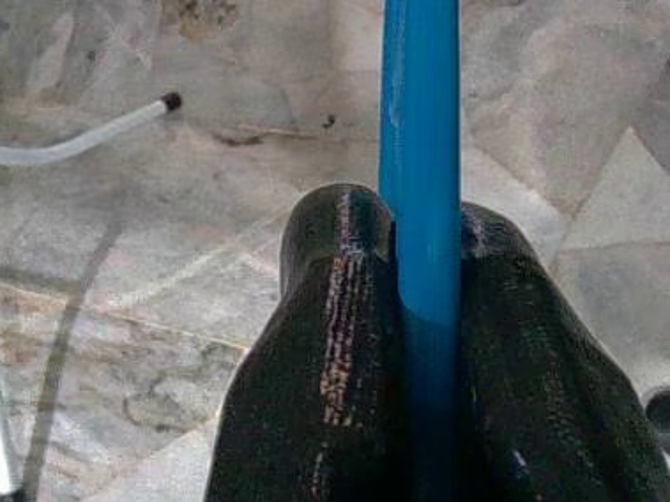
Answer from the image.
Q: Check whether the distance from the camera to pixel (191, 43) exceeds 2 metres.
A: No.
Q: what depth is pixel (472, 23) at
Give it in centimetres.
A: The depth is 96.9 centimetres.
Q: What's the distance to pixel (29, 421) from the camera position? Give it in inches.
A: About 35.9 inches from the camera.
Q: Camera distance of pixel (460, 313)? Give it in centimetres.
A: I'd say 7.1 centimetres.
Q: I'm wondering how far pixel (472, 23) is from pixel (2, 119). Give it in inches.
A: Looks like 29.6 inches.
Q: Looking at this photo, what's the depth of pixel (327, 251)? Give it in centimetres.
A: Around 7.4 centimetres.
